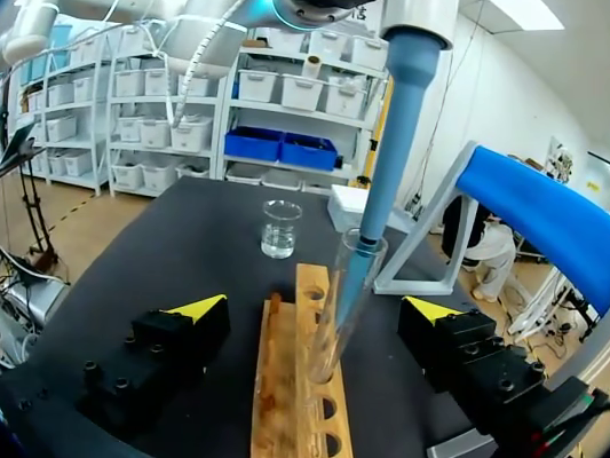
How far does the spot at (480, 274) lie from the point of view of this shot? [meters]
roughly 1.662 meters
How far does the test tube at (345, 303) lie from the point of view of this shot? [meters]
roughly 0.118 meters
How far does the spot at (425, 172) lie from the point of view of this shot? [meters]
roughly 2.379 meters
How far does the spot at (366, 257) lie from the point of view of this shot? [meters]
roughly 0.102 meters
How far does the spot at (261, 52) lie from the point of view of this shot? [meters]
roughly 1.345 meters
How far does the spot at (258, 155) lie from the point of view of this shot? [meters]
roughly 1.686 meters
